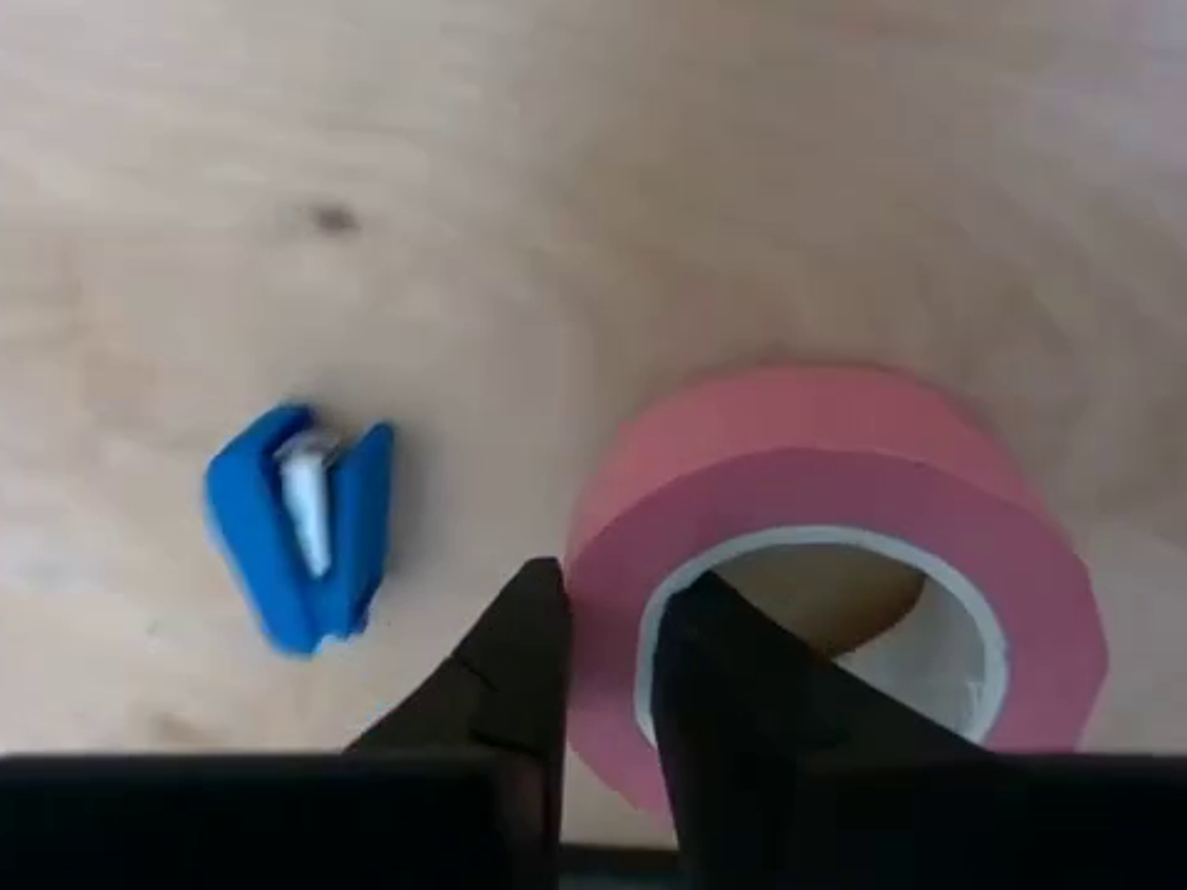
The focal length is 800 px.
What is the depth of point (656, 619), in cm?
9.2
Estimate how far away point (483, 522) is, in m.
0.13
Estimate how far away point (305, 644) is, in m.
0.13
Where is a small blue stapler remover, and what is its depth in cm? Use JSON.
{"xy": [302, 525], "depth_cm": 12.1}
